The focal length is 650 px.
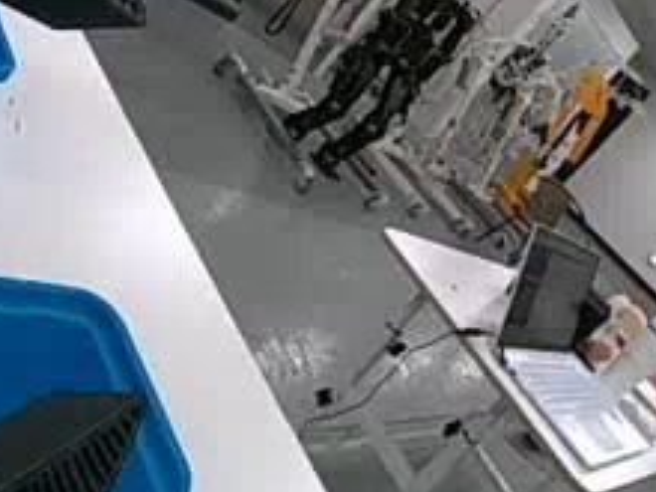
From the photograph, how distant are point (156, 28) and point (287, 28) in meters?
1.598

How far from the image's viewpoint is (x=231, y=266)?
2334 mm

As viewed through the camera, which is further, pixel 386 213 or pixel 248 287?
pixel 386 213

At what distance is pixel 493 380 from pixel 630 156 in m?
7.696

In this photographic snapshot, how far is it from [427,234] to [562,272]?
2.825 m

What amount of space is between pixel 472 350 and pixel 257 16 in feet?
15.424

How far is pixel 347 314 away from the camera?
2.635 meters

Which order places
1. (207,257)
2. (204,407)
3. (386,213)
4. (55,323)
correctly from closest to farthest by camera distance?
(55,323), (204,407), (207,257), (386,213)

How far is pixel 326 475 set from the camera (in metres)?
1.838

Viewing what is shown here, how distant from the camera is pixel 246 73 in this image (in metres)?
3.610

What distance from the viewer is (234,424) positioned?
480 millimetres

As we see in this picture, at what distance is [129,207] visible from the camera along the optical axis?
23.58 inches

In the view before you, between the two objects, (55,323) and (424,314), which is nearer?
(55,323)

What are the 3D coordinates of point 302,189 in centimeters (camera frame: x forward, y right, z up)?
(317.3, -11.7, 27.9)

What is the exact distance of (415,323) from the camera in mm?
2961

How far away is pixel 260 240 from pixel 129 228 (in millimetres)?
2063

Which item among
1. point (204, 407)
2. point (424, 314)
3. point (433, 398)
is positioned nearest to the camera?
point (204, 407)

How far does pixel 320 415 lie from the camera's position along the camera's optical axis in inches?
54.67

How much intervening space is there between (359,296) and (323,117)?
41.67 inches

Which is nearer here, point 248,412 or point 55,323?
point 55,323

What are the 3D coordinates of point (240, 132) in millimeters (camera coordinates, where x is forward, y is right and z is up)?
(3330, -443, 582)

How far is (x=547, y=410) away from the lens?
104.6cm

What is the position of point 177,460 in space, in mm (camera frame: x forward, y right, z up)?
(316, -70, -100)
